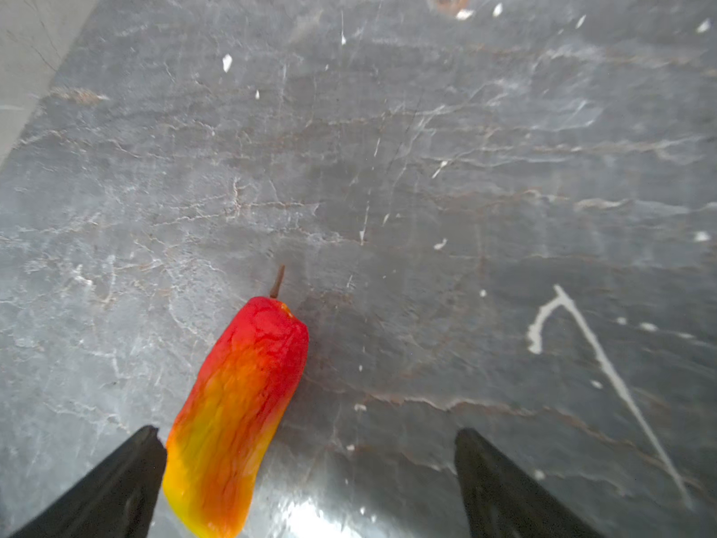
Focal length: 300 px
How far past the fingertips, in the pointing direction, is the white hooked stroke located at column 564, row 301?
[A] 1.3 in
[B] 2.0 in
A
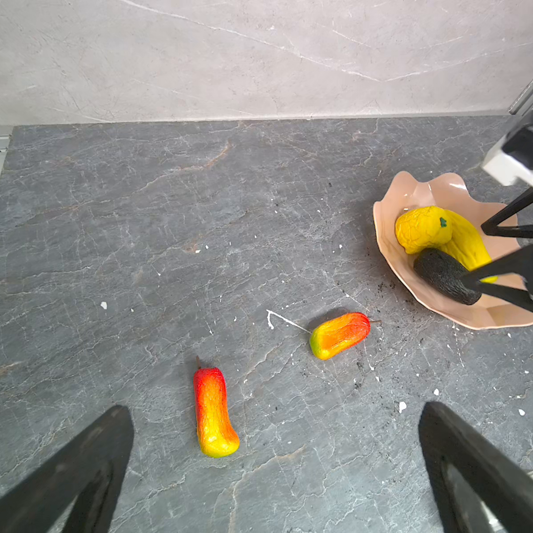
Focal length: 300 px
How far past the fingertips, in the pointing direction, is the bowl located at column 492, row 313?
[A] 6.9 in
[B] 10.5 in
B
